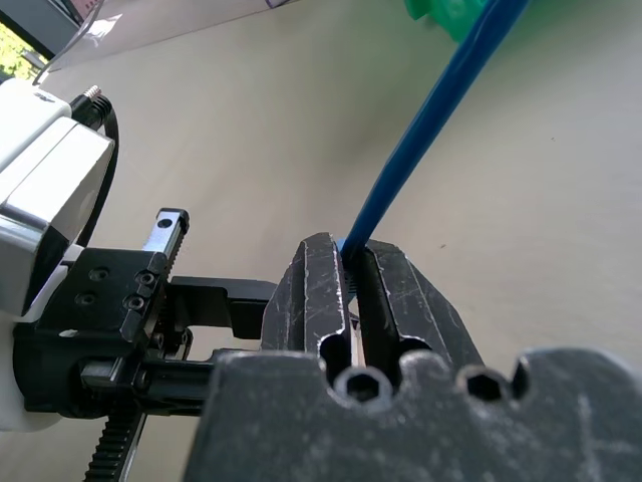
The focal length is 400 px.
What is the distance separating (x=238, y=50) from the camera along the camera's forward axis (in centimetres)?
31.9

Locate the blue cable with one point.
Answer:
(431, 130)

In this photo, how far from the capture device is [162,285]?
127 mm

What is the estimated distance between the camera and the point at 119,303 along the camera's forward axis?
110 millimetres

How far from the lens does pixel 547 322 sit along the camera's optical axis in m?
0.123

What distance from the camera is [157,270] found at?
12.4 centimetres

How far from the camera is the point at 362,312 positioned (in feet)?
0.275

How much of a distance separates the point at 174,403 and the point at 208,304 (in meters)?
0.038

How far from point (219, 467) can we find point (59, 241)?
0.074 meters

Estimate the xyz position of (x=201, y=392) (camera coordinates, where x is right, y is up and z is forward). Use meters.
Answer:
(-0.031, -0.042, 0.107)

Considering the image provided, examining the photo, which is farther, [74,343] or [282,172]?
[282,172]

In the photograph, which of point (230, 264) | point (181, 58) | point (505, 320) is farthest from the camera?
point (181, 58)

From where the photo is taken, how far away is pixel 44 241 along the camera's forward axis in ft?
0.256

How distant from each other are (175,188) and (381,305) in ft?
0.748

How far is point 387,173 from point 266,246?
13.0cm

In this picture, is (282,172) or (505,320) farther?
(282,172)

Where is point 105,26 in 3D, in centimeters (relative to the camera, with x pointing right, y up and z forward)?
(-30.0, 30.2, 55.8)

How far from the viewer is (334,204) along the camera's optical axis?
190 millimetres
